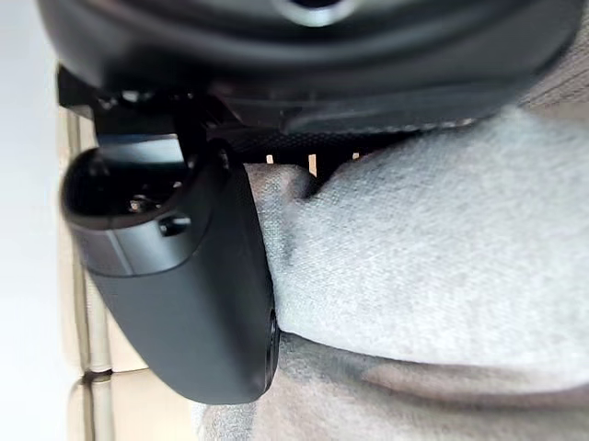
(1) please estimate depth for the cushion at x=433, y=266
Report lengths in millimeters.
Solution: Close to 74 mm.
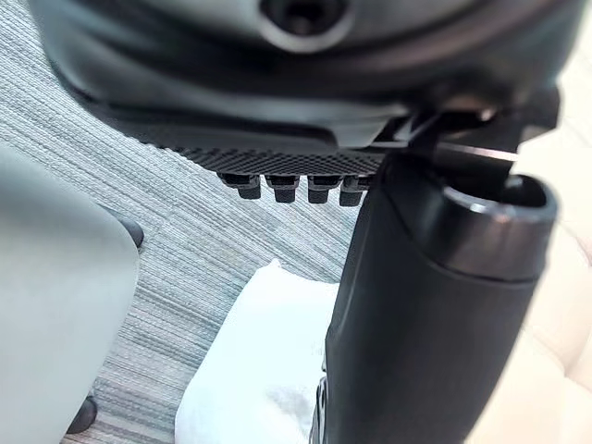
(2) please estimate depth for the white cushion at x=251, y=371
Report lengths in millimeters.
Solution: Close to 350 mm.
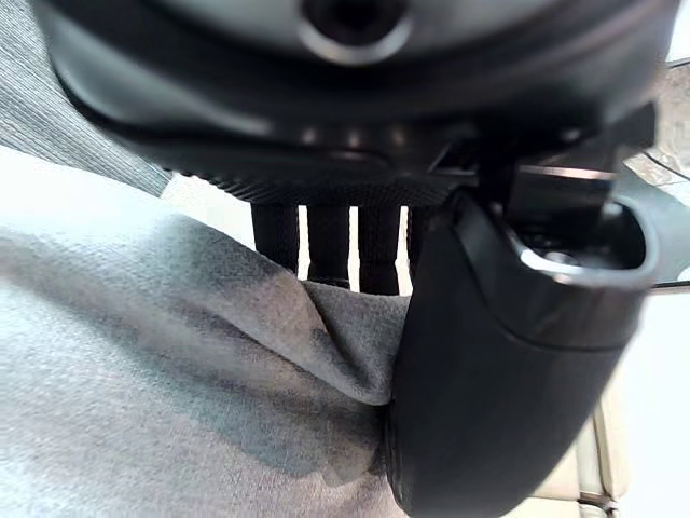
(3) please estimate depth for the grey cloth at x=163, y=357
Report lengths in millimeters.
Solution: Close to 79 mm.
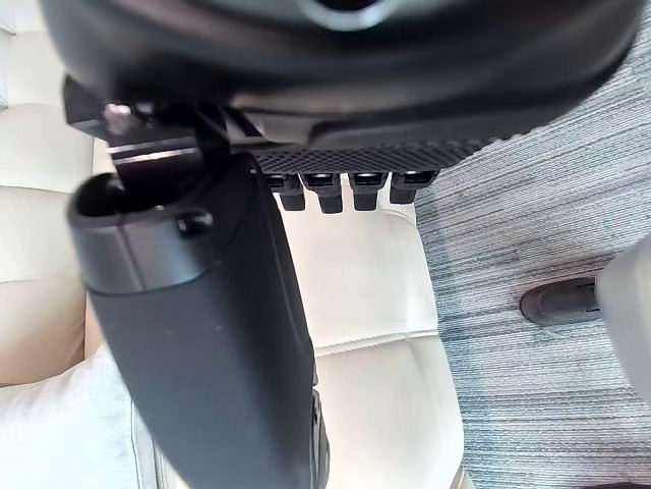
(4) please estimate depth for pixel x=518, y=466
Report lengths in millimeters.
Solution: Close to 513 mm.
